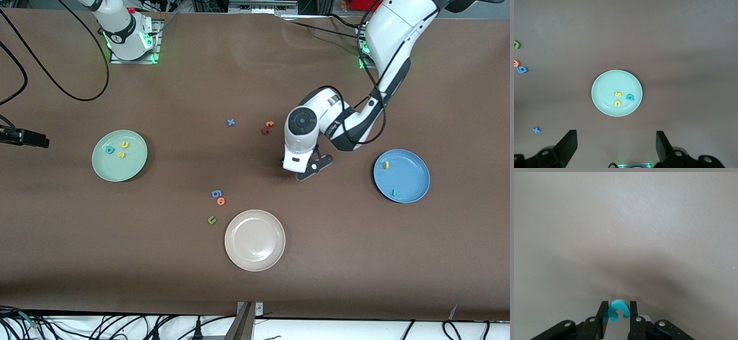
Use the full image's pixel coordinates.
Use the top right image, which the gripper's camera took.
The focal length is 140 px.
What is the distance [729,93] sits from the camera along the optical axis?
21.78 inches

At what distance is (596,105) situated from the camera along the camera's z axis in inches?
21.39

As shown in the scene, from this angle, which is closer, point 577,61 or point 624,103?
point 577,61

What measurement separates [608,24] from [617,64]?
0.460 feet

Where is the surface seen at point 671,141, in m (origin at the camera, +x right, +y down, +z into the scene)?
(0.213, 0.271, 0.639)

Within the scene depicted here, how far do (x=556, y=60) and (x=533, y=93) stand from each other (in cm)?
18.1

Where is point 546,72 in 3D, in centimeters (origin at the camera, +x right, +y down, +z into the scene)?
(-31.2, -4.5, 52.3)

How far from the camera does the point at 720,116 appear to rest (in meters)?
0.592

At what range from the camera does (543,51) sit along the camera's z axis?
49.5cm

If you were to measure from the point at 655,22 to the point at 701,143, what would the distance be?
1.918 ft

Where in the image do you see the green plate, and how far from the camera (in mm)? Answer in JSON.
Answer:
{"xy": [605, 87], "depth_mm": 538}

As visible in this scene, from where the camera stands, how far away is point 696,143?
643 millimetres

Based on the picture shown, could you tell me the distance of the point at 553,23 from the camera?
18.24 inches

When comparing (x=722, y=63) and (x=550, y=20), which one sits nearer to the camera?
(x=550, y=20)

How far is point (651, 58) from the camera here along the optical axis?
505 millimetres

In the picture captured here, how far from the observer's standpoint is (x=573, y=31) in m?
0.472

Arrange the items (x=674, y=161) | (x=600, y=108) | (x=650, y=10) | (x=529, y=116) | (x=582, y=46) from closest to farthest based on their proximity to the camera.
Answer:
1. (x=674, y=161)
2. (x=650, y=10)
3. (x=582, y=46)
4. (x=600, y=108)
5. (x=529, y=116)

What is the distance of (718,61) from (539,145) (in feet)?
2.851
